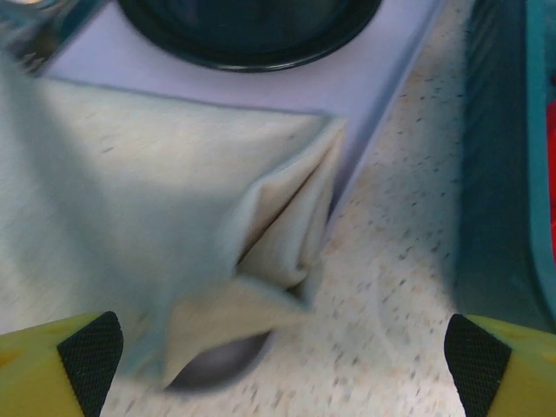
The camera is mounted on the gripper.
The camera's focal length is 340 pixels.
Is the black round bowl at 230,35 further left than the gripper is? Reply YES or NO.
YES
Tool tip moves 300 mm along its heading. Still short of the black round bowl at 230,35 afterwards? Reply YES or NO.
NO
